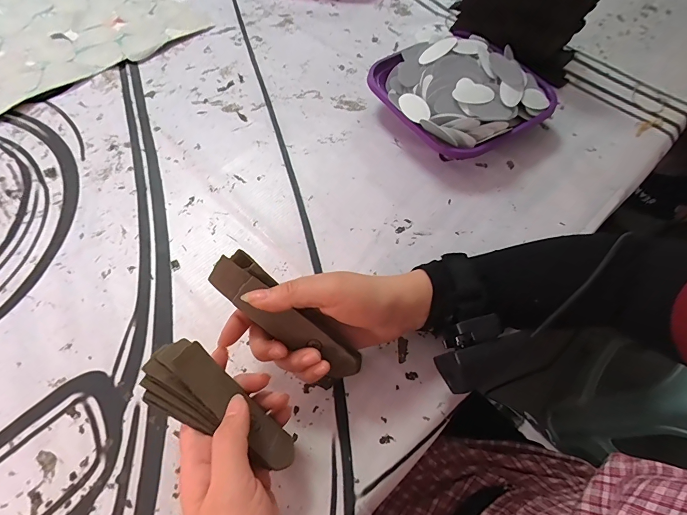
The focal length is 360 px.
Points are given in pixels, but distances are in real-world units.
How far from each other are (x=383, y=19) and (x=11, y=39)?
1.771 feet

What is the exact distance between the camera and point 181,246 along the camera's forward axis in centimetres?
36.3

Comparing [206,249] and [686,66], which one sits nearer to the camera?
[206,249]

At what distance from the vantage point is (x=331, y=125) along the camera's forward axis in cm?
45.4

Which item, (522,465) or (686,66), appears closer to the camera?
(522,465)

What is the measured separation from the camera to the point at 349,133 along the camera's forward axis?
0.45m

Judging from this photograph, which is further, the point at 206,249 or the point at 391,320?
the point at 206,249

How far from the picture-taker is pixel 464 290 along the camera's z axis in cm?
27.5

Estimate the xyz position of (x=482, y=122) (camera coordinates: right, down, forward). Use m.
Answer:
(0.148, -0.145, 0.387)

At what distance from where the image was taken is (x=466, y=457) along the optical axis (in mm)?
392

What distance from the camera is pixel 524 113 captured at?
41.9 centimetres

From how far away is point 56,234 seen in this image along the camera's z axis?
14.31 inches

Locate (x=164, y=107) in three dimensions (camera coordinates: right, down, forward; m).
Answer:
(-0.226, -0.190, 0.457)

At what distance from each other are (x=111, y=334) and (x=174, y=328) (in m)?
0.05

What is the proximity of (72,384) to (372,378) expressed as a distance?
0.806 ft

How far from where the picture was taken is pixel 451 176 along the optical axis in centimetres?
42.2

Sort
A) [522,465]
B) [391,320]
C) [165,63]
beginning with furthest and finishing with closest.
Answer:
[165,63], [522,465], [391,320]

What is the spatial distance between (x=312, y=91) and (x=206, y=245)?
10.16 inches

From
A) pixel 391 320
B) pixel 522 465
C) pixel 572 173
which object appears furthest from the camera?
pixel 572 173

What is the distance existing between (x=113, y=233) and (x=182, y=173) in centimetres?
9.6

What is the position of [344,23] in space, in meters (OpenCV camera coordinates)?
(0.002, -0.365, 0.564)

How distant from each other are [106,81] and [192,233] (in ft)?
0.93

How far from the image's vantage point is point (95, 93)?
468 mm
